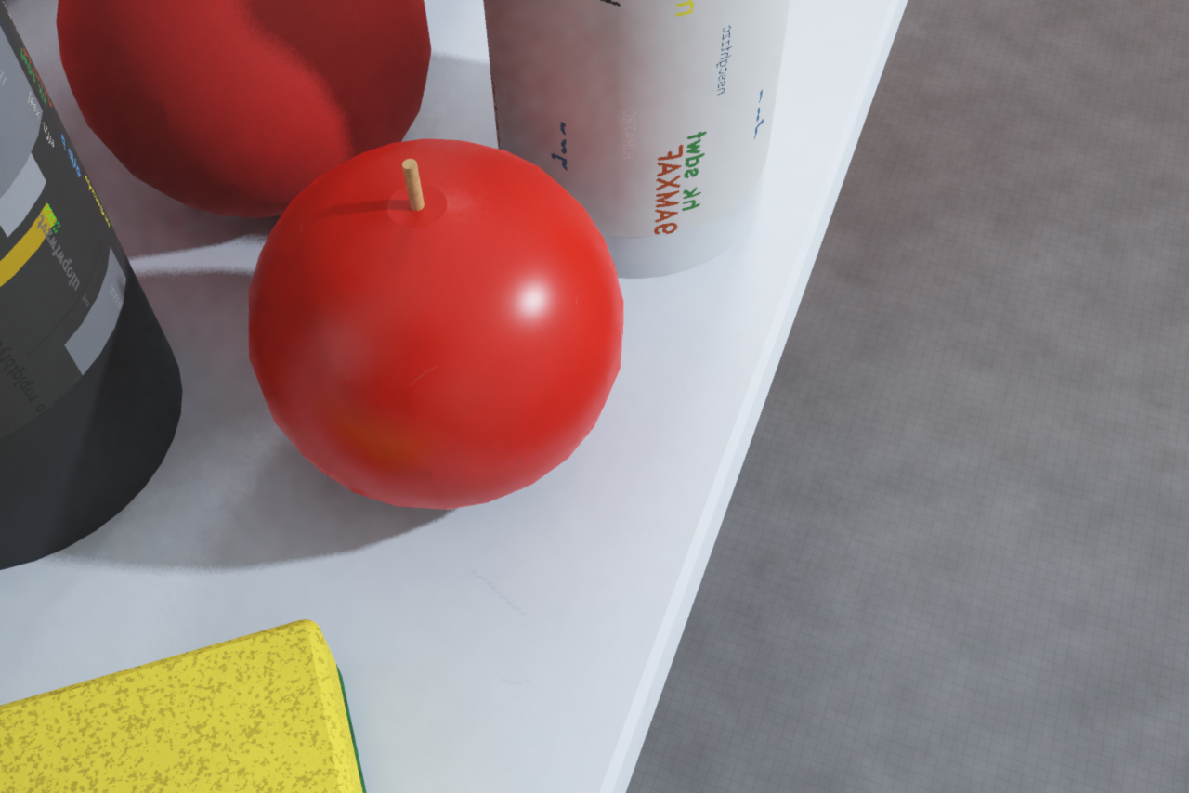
- Distance between pixel (547, 270) and pixel (344, 377) please
Give it in cm. Roughly is fine. Just the number.
= 4
- Tell me which of pixel (344, 377) and pixel (281, 206) sits nearer to the lens.
= pixel (344, 377)
- Distance from pixel (277, 97) to pixel (119, 422)? Give it in cm. Roughly is fine. Just the number.
= 7
- What's the distance to pixel (104, 215) from the camera position? Give it in cm. Roughly is fine. Just the number.
= 24
- Quick one: depth of pixel (277, 97)? Give it in cm. Roughly is fine. Just the number.
= 26
